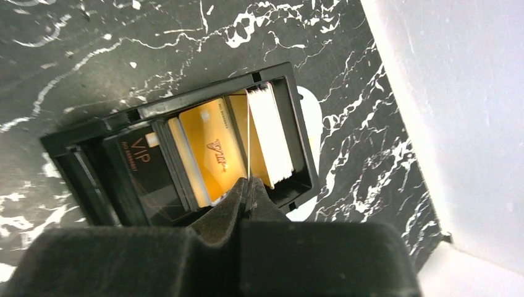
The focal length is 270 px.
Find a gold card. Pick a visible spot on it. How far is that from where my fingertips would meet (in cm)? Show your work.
Where the fingertips would meet: at (248, 183), depth: about 14.9 cm
Gold card: at (206, 120), depth: about 23.9 cm
Ahead = object depth - fingertip depth = 23.9 - 14.9 = 9.0 cm
Right of the fingertips: about -4.2 cm
Down from the fingertips: about -4.5 cm
Total distance = sqrt(ahead^2 + right^2 + down^2) = sqrt(9.0^2 + (-4.2)^2 + (-4.5)^2) = 10.9 cm
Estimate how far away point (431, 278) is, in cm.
53.1
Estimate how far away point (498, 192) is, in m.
0.410
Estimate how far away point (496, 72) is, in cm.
30.9
